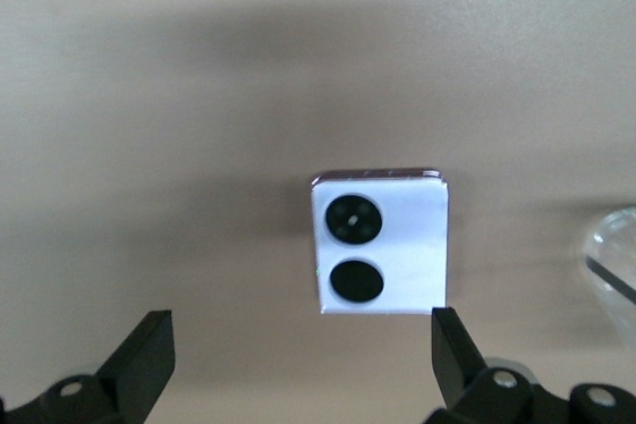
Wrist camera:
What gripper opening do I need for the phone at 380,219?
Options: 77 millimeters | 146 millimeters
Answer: 77 millimeters
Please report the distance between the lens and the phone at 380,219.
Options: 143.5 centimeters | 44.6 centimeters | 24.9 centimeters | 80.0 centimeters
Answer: 24.9 centimeters
